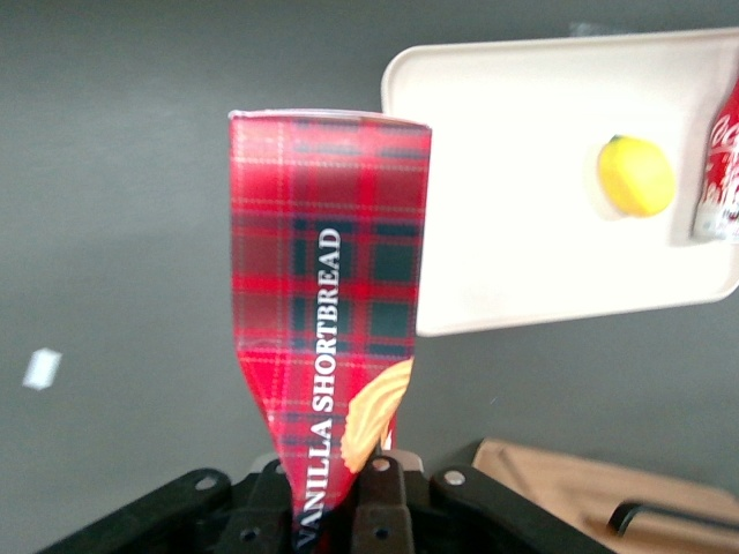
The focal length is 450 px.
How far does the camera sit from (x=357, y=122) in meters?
0.087

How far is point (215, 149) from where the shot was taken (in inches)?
15.56

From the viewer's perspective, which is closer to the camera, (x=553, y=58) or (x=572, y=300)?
(x=553, y=58)

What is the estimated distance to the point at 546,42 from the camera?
16.07 inches

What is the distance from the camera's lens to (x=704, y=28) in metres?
0.423

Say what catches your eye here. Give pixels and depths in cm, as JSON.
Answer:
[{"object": "tartan carton", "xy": [328, 312], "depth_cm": 9.4}, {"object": "tray", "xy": [507, 173], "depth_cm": 43.2}]

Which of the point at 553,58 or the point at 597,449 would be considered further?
the point at 597,449

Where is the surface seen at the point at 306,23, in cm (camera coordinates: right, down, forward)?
(-5.7, -22.3, 38.2)

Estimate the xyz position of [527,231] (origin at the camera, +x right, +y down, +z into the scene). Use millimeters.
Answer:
(155, -52, 448)

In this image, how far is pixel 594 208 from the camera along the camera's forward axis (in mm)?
451

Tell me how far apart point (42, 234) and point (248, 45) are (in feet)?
0.807

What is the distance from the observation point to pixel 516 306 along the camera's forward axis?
1.526 feet

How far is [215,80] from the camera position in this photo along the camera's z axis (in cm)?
38.3

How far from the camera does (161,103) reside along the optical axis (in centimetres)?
38.2

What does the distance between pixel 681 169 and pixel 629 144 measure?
0.286 ft

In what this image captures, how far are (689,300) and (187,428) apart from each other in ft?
1.814

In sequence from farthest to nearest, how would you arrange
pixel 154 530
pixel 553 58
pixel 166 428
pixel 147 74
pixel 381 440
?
pixel 166 428, pixel 553 58, pixel 147 74, pixel 381 440, pixel 154 530

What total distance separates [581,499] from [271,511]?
1.472ft
